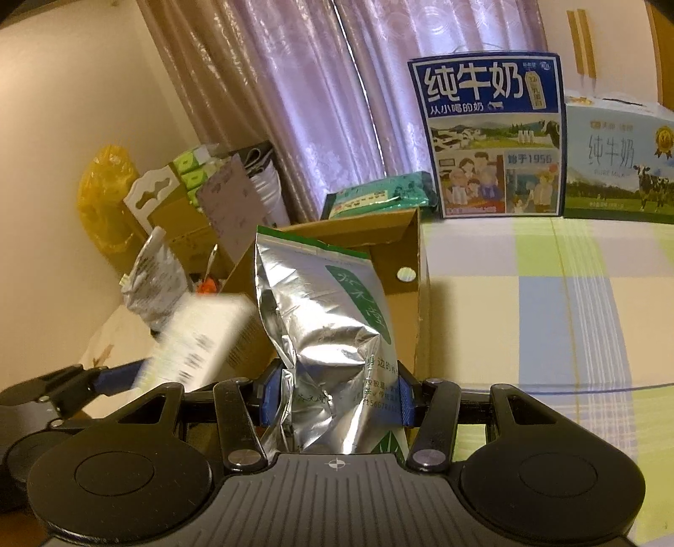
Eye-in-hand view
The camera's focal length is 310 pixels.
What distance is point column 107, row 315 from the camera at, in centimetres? 126.5 cm
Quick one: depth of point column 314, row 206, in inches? 65.5 in
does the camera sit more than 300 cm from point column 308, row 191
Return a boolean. False
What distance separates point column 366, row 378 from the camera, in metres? 0.109 m
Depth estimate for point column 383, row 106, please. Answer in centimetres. 121.2 cm
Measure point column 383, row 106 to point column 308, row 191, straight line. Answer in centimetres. 60.5 cm
